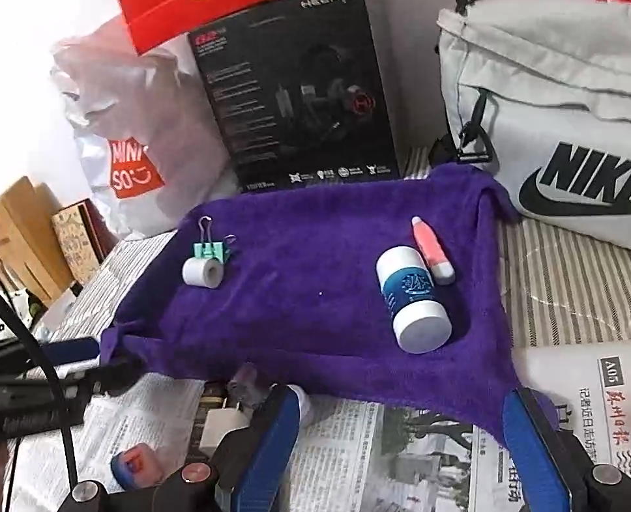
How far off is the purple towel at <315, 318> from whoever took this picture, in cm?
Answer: I'd estimate 31.1 cm.
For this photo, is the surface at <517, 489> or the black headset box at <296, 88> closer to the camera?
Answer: The surface at <517, 489> is nearer.
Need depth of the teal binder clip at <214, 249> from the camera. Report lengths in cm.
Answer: Roughly 41.2 cm.
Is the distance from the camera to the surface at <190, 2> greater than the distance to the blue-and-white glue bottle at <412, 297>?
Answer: yes
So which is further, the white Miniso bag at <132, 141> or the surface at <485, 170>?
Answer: The white Miniso bag at <132, 141> is further away.
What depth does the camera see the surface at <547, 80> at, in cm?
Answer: I'd say 26.0 cm.
